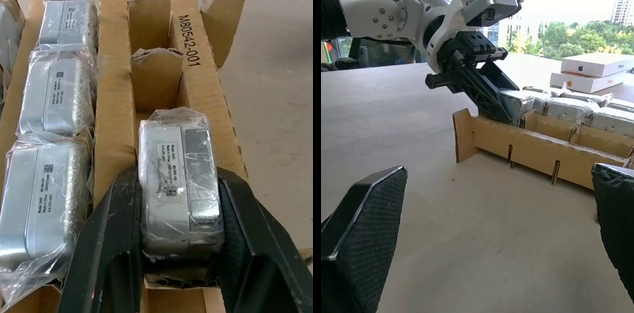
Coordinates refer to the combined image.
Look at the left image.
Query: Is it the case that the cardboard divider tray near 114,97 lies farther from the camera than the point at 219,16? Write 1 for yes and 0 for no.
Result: 0
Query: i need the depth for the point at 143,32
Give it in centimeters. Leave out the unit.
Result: 15.8
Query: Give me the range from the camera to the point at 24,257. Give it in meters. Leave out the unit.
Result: 0.074
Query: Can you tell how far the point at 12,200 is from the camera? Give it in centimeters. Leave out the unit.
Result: 8.1
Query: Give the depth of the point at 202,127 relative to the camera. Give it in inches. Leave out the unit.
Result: 3.4
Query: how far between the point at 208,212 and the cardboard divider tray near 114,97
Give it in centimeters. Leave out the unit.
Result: 7.3
